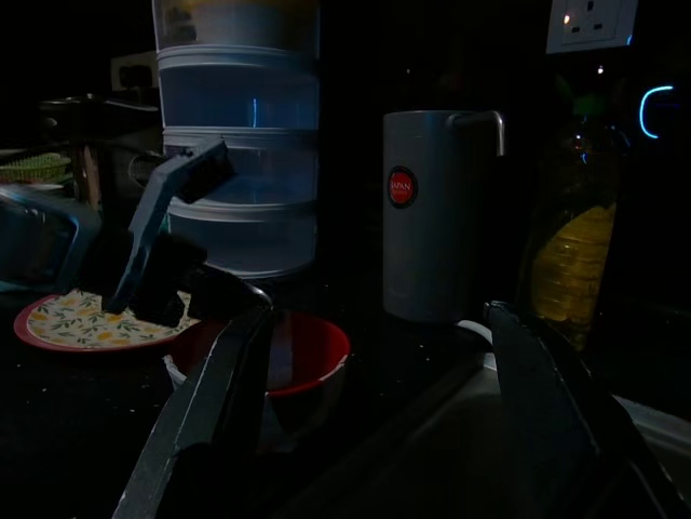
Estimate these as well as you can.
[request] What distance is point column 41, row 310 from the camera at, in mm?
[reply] around 461 millimeters
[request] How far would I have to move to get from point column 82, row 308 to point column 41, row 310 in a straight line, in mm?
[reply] around 38 millimeters
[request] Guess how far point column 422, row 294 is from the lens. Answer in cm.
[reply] around 50.0 centimeters
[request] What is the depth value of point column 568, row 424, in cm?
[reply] around 7.2 centimeters
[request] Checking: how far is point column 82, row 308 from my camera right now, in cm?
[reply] around 48.5 centimeters
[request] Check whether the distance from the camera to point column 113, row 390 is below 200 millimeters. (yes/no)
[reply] no
